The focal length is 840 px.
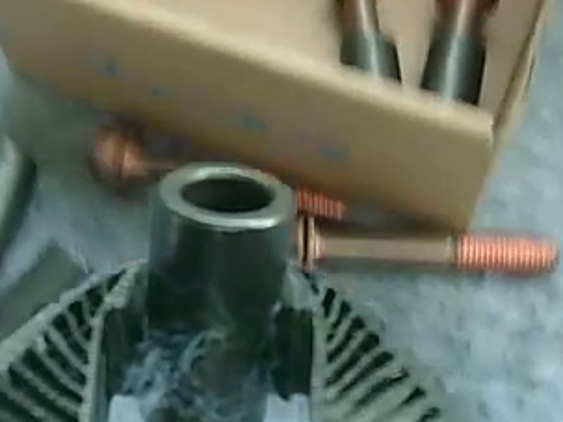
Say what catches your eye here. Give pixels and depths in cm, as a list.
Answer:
- short black tubular sleeve [216, 292]: 10.9 cm

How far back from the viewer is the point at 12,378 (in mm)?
98

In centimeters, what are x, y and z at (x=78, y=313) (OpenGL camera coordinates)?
(-2.7, -1.4, -11.3)

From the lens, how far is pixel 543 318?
228 mm

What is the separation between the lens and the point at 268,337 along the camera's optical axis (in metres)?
0.117

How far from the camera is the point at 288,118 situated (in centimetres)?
22.0

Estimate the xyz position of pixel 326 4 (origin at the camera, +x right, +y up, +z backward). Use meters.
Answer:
(0.015, 0.070, -0.281)

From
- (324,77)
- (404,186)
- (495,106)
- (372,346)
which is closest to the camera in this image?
(372,346)

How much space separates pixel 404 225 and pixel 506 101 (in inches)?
1.75

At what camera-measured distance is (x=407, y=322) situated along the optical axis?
22.8cm

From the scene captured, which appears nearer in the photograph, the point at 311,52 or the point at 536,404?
the point at 536,404

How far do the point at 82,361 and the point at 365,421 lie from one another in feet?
0.115

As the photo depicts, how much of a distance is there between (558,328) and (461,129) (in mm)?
65

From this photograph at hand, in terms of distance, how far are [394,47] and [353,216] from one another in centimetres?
5.6

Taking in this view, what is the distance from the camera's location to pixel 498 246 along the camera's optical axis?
0.231 m

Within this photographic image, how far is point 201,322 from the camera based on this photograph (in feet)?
0.366

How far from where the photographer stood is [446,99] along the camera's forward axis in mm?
242
